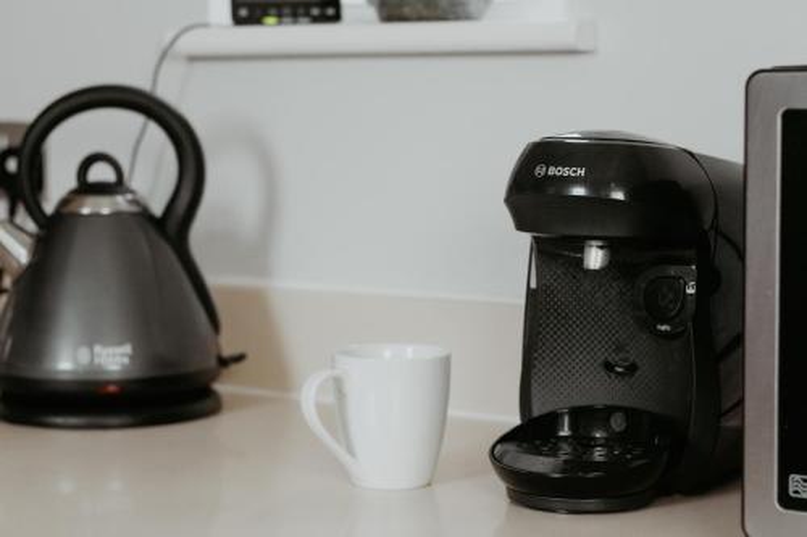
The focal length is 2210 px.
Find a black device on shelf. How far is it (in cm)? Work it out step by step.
Pixel: (625, 323)
Endpoints: (615, 510), (635, 136)
Span in pixels = sqrt((635 - 615)^2 + (510 - 136)^2) = 375 px
True span ≈ 25.4 cm
Distance = focal length * true span / span in pixels = 2210 * 25.4 / 375 = 149.7 cm
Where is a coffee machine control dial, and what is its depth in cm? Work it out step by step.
Pixel: (667, 299)
Endpoints: (659, 334), (675, 265)
Span in pixels = sqrt((675 - 659)^2 + (334 - 265)^2) = 71 px
True span ≈ 4.8 cm
Distance = focal length * true span / span in pixels = 2210 * 4.8 / 71 = 149.4 cm
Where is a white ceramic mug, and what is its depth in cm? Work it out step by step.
Pixel: (386, 412)
Endpoints: (384, 344), (386, 487)
Span in pixels = sqrt((386 - 384)^2 + (487 - 344)^2) = 143 px
True span ≈ 10.0 cm
Distance = focal length * true span / span in pixels = 2210 * 10.0 / 143 = 154.5 cm
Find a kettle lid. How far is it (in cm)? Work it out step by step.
Pixel: (100, 192)
Endpoints: (68, 192), (144, 202)
Span in pixels = sqrt((144 - 68)^2 + (202 - 192)^2) = 77 px
True span ≈ 6.2 cm
Distance = focal length * true span / span in pixels = 2210 * 6.2 / 77 = 177.9 cm
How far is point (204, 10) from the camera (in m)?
2.00
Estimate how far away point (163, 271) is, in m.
1.80
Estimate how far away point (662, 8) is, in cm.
171.7
